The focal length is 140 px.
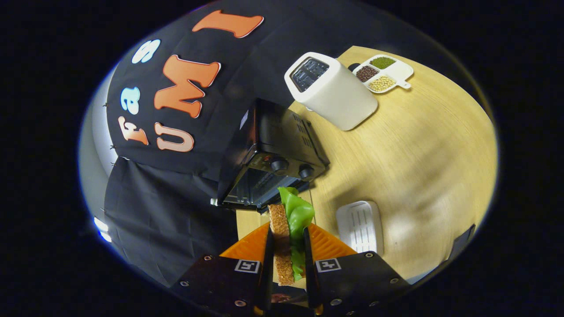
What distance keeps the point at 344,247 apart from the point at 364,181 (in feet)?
0.68

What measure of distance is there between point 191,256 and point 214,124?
1.15m

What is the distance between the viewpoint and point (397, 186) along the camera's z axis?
0.20 metres

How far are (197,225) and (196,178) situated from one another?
0.45m

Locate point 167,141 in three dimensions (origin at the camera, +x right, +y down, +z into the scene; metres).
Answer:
(-0.778, -0.168, 0.697)

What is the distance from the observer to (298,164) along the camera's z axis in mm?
281

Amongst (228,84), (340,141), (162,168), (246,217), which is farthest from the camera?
(162,168)

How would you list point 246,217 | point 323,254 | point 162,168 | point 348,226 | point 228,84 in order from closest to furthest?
point 323,254, point 348,226, point 228,84, point 246,217, point 162,168

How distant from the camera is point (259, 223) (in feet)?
1.77

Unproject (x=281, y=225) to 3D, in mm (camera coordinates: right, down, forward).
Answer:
(-4, 66, 124)

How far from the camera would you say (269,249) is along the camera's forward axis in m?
0.09

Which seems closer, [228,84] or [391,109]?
[391,109]

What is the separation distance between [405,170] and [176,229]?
1.34 m

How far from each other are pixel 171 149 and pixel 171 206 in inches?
20.82

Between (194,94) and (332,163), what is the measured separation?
25.85 inches

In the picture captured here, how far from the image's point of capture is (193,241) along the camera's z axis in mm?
803

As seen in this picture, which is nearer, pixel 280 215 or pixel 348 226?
pixel 280 215

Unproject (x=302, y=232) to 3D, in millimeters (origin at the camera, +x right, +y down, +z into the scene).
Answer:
(15, 73, 120)

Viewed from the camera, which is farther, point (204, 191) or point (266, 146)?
point (204, 191)

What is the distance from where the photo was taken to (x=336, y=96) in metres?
0.21

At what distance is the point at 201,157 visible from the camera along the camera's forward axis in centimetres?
91.2

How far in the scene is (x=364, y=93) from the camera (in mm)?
211

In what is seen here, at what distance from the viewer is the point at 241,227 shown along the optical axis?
698 mm
